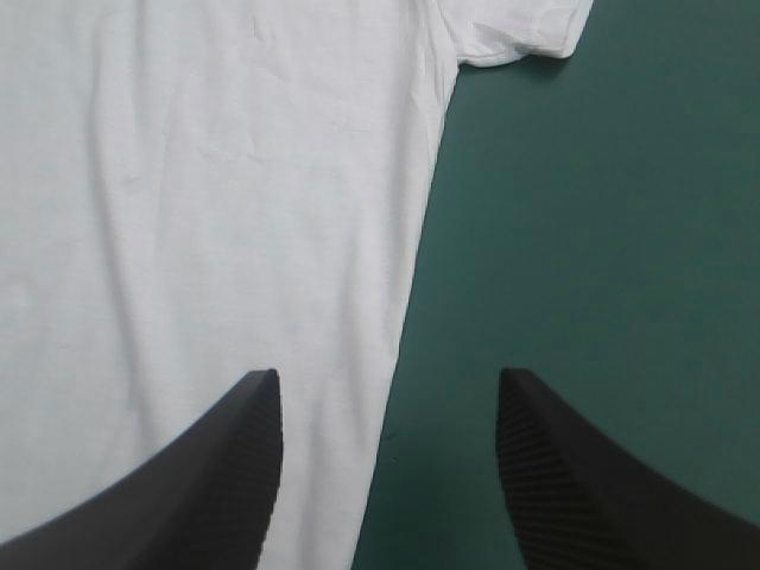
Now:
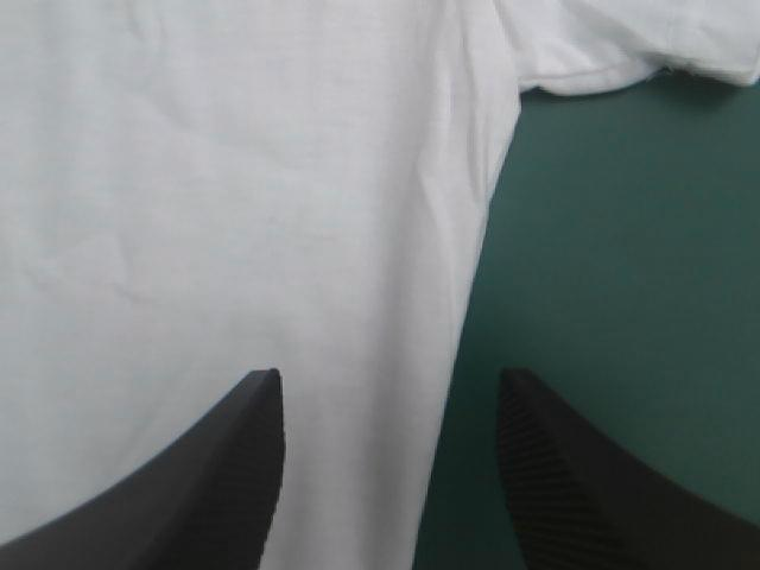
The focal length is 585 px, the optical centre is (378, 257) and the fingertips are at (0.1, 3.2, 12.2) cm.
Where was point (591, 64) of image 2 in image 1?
[490, 51]
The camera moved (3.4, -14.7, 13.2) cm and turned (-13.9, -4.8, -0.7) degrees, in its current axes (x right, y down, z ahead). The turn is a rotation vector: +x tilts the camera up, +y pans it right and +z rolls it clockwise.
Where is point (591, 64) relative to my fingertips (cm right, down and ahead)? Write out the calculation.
In image 1: (490, 51)
Lens distortion: small
Corrected for the turn = (490, 51) rotated by (13.9, 4.8, 0.7) degrees = (564, -132)
Shift in y = -132 - 64 = -196 px
Pixels from centre = -132 - 257 = -389 px
Depth = (focal length · move down - pixels from centre · move ahead) / shift = (585 · (-14.7) - (-389) · 13.2) / (-196) = (-8599.5 - (-5134.8)) / (-196) = -3464.7 / (-196) = 17.7 cm
Right of the camera = (x - centre x) · depth / focal length = (591 - 378) · 17.7 / 585 = 6.4 cm
Down from the camera = (y - centre y) · depth / focal length = (64 - 257) · 17.7 / 585 = -5.8 cm
Offset = (right, down, depth) - fingertips = (6.4, -5.8, 17.7) - (0.1, 3.2, 12.2) = (6.3, -9.0, 5.5) cm
Would closing now pinch that exact spot? no
